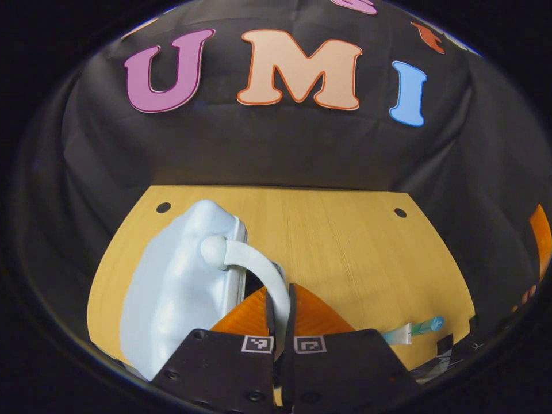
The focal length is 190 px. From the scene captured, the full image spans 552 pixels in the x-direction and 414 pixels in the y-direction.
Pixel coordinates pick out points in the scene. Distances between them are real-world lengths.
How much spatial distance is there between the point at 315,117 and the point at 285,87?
122 millimetres

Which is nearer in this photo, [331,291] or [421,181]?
[331,291]

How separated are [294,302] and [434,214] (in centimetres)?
89.5

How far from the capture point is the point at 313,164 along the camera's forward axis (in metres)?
0.548

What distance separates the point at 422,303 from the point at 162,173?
0.895 metres

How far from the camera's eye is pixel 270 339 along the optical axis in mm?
65

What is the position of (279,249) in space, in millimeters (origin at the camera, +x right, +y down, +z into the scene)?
(7, 115, 423)

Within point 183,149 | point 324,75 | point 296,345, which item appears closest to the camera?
point 296,345

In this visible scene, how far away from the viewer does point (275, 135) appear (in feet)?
1.545

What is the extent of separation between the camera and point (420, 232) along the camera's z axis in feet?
1.522

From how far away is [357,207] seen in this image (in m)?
0.556

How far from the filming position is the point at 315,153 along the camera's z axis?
0.517 metres

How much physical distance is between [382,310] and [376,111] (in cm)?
58.0

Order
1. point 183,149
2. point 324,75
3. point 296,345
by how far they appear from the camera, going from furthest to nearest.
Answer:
point 183,149 > point 324,75 > point 296,345

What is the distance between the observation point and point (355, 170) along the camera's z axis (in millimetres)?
566

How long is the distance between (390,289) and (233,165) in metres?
0.581

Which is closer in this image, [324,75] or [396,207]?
[324,75]

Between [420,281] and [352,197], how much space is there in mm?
387

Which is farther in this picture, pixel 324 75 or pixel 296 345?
pixel 324 75

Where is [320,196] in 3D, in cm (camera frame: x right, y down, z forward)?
(14.7, -3.8, 59.4)

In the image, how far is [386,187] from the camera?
0.633 meters

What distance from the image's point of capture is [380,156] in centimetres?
51.7

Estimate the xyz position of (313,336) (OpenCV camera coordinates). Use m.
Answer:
(0.017, 0.069, 0.065)
